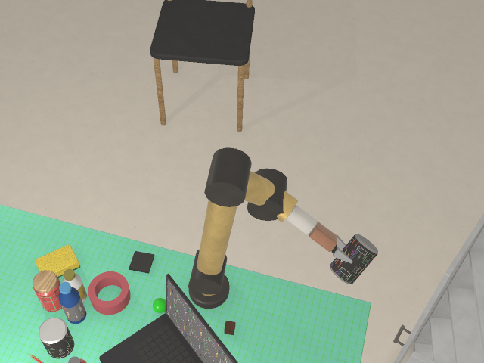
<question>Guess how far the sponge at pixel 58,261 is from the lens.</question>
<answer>Around 1.85 m</answer>
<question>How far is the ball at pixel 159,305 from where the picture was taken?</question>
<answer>Around 1.77 m</answer>
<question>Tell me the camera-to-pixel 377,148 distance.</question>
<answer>Around 3.05 m</answer>
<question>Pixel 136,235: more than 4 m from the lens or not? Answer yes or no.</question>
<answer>No</answer>
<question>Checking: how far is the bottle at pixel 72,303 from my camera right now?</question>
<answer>Around 1.68 m</answer>
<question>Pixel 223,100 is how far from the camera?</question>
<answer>Around 3.22 m</answer>
